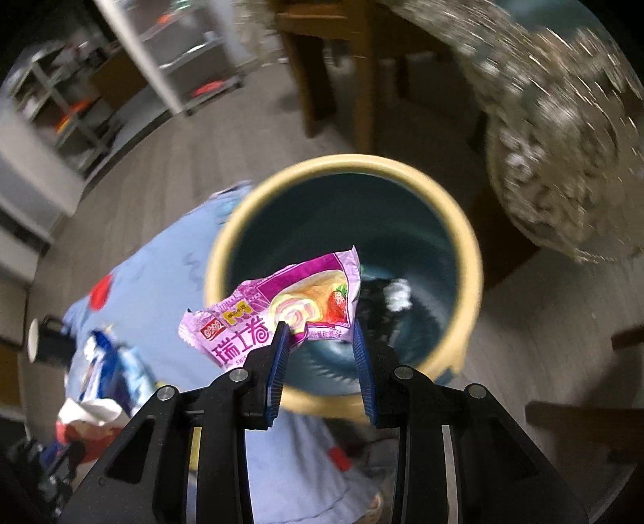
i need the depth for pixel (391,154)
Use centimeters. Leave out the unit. 59
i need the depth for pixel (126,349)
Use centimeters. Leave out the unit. 26
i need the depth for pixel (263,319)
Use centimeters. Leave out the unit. 13
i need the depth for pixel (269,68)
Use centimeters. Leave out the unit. 102
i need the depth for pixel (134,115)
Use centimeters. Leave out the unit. 148
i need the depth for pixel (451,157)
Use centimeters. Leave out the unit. 55
